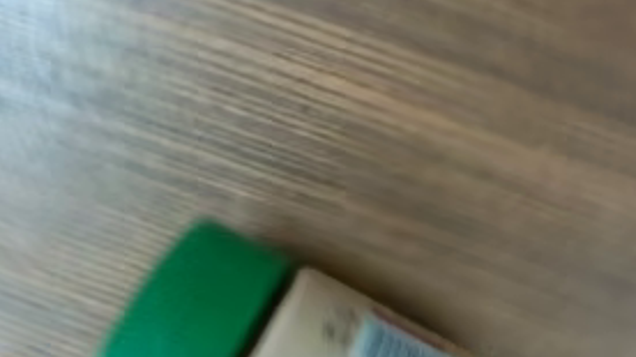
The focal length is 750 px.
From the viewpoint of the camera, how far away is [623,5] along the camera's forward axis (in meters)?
0.185

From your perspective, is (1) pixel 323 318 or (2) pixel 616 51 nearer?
(1) pixel 323 318

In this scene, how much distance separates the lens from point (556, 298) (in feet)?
0.622

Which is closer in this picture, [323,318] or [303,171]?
[323,318]

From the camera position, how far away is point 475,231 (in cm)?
19.0

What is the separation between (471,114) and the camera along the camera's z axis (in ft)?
0.620

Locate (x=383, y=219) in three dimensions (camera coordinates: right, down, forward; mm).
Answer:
(17, 11, 192)

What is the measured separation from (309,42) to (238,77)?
2.0cm

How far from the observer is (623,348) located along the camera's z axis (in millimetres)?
189

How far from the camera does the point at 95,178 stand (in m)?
0.197

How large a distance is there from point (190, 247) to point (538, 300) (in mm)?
92

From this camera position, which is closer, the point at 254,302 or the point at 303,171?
the point at 254,302

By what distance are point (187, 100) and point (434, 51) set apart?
0.064 m

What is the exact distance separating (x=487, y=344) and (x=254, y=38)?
99 millimetres

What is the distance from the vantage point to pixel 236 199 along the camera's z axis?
0.639 ft

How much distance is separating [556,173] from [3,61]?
146mm

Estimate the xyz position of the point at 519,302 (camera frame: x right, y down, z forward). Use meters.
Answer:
(0.052, 0.032, 0.190)

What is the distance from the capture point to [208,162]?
19.5 centimetres

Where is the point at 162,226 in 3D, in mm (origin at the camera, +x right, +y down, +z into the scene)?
(-40, 12, 196)

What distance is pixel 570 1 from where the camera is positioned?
0.609ft

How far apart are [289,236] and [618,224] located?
0.084 meters
